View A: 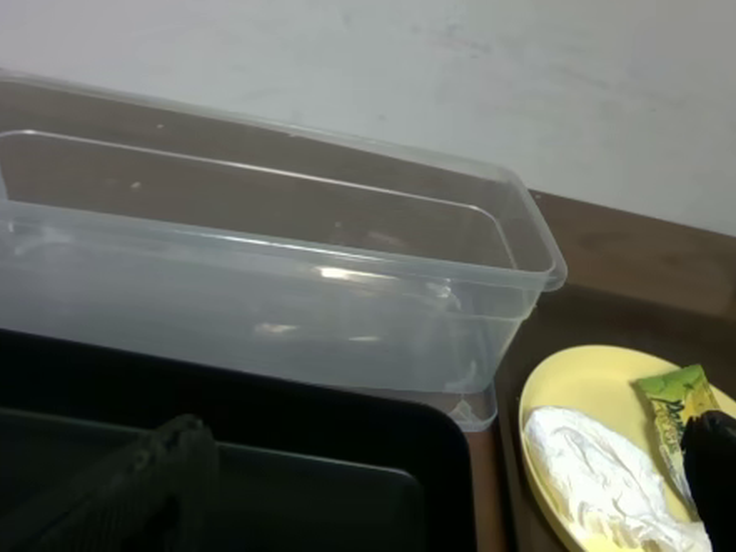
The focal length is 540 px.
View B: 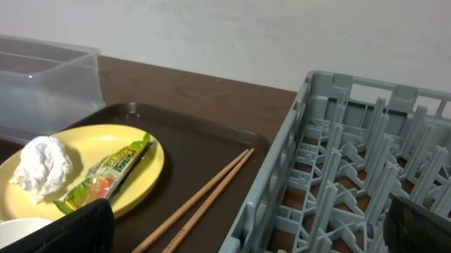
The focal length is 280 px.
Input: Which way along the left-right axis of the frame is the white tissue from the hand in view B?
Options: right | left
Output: left
